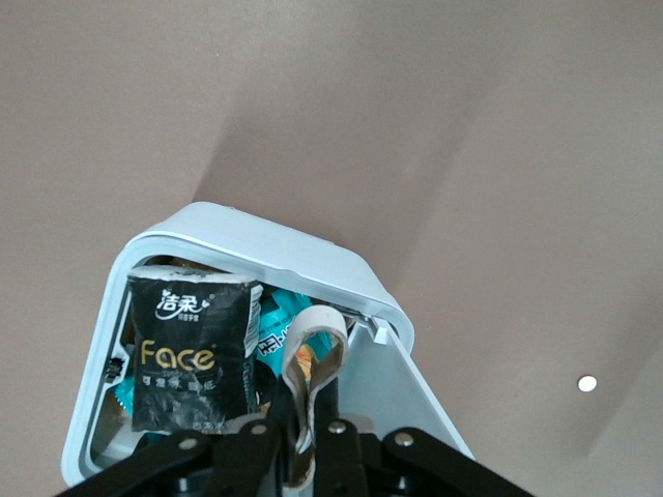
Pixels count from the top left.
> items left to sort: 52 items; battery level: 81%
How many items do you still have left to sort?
I have 52 items left to sort.
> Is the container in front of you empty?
No, it isn't.
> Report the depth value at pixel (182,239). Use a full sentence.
Looking through the camera, pixel (182,239) is about 7.0 inches away.
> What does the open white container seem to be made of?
It seems to be made of plastic.
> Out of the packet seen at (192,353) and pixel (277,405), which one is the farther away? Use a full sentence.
In this photo, of the packet seen at (192,353) and pixel (277,405), the more distant one is the packet seen at (192,353).
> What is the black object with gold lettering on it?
It is a soft packet of Face tissues.
